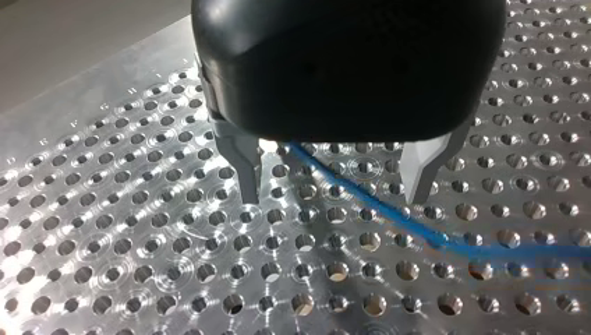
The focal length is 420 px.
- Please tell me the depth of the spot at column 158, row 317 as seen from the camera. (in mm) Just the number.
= 175
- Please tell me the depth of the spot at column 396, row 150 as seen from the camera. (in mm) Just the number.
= 215
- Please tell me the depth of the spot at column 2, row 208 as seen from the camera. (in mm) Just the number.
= 223
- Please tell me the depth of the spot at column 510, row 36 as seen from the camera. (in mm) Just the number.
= 261
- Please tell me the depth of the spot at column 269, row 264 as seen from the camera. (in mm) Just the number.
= 184
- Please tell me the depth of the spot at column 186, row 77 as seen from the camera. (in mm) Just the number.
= 277
